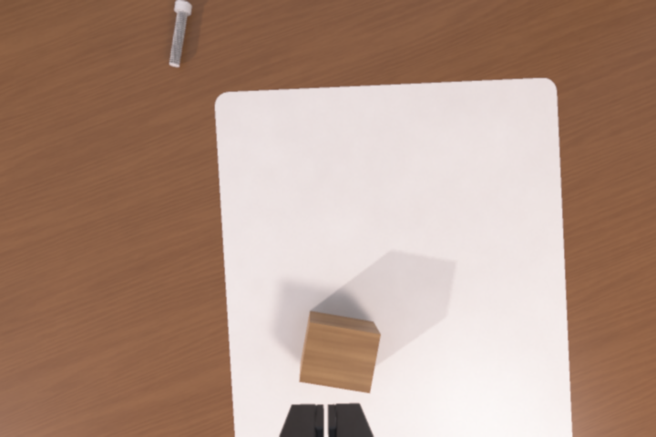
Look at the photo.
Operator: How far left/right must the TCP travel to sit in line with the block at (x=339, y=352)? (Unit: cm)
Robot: right by 1.1 cm
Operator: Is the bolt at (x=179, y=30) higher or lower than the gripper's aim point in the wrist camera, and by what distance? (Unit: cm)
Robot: up by 20.5 cm
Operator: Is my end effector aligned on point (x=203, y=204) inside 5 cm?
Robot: no
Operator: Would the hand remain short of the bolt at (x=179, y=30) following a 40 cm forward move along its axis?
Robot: no
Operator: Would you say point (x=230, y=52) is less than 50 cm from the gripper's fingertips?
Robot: yes
